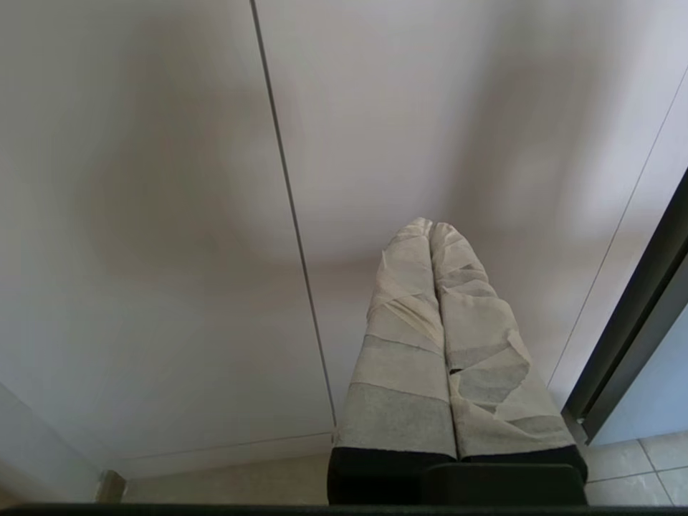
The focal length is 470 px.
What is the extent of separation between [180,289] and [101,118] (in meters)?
0.26

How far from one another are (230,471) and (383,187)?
2.782 feet

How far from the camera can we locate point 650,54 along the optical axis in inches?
18.73

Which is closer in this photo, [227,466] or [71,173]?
[71,173]

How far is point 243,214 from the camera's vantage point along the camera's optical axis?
0.59 meters

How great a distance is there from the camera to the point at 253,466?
1110mm

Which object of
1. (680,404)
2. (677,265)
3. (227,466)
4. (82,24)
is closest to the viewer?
(82,24)

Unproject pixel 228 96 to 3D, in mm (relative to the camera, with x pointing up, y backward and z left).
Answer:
(160, -479, 113)

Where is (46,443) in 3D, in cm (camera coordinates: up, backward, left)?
(-33.0, -87.5, 52.4)

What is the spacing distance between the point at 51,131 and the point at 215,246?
20.9cm

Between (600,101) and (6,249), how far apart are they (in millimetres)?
714

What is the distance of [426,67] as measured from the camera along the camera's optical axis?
18.54 inches

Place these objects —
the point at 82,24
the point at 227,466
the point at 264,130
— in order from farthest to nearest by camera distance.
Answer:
the point at 227,466 → the point at 264,130 → the point at 82,24

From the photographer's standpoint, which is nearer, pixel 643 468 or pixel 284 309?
pixel 284 309

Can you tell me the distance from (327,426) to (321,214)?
0.59m

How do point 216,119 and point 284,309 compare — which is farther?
point 284,309

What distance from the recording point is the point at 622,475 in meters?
1.04

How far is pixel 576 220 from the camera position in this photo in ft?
2.10

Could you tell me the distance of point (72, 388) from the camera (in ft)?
2.65

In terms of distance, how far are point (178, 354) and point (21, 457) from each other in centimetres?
32.2

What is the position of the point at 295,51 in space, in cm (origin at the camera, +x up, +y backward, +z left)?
(19.6, -45.3, 4.5)

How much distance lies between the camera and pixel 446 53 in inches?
18.21

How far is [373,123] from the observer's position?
512 mm
